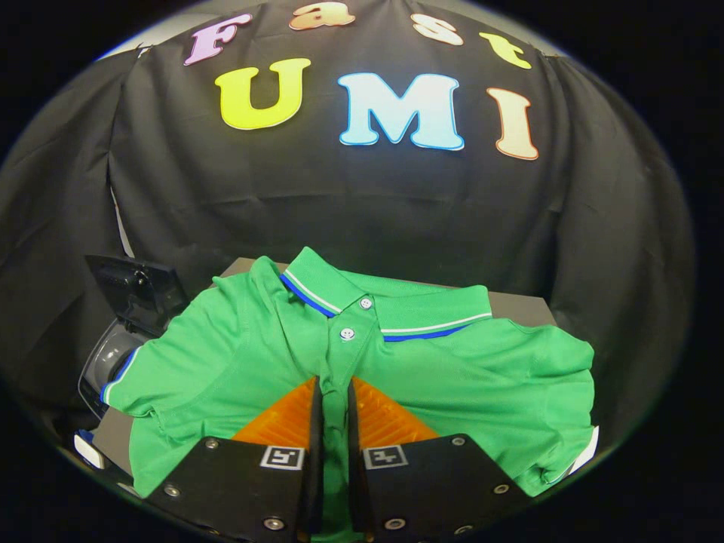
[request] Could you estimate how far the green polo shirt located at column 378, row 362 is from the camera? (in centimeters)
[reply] 15.9 centimeters.
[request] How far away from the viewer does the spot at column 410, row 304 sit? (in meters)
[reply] 0.206 meters.
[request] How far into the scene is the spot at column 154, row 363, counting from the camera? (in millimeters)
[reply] 129 millimeters.
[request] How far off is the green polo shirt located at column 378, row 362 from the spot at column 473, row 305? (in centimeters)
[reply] 10.3 centimeters.
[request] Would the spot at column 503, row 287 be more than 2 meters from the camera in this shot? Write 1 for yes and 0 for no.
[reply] 0
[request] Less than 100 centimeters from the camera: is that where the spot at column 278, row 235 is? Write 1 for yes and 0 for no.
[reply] 1
